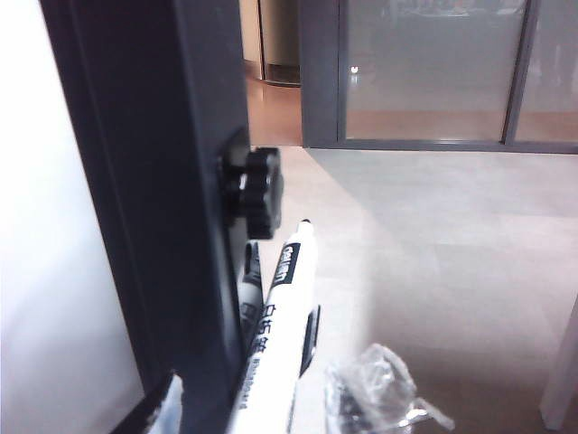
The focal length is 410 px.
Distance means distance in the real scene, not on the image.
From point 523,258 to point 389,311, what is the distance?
66.4 centimetres

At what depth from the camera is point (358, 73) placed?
2561 mm

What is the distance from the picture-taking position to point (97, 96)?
0.270ft

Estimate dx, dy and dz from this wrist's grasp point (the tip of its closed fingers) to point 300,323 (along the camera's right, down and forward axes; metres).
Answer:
(0.011, -0.004, 0.029)

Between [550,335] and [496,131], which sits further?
[496,131]

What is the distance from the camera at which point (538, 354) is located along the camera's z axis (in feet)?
3.961

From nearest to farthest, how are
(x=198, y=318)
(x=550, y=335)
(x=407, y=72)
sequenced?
(x=198, y=318)
(x=550, y=335)
(x=407, y=72)

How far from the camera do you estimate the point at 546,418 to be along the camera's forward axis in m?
1.020

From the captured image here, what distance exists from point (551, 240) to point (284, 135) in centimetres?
184.2

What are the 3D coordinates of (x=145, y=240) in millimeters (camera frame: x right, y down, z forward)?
(-35, 6, 97)

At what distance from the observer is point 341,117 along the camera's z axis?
8.845 ft

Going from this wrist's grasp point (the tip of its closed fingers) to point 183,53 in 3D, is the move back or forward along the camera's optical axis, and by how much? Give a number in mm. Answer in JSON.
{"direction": "back", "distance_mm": 21}

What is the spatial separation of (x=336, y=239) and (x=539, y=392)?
0.933m

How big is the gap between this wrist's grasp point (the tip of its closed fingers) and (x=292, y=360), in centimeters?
1.9

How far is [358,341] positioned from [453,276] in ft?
1.699

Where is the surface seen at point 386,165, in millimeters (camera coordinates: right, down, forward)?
(584, -313, 2582)

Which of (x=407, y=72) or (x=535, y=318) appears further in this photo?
(x=407, y=72)

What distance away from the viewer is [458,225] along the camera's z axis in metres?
1.901

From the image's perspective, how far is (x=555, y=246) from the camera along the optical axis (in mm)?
1719

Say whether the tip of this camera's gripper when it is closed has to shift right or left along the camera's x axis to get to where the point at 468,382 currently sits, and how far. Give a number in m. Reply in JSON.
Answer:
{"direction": "right", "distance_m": 0.490}

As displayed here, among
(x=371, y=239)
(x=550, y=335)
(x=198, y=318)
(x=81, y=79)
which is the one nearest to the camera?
(x=81, y=79)

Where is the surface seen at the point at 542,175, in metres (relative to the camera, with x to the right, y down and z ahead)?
(1.441, -0.231, 2.397)

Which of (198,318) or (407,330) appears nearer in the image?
(198,318)

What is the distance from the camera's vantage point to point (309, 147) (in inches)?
113.96

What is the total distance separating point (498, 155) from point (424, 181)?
0.700m

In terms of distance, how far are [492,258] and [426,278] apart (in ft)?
1.057

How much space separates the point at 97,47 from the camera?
7.8 cm
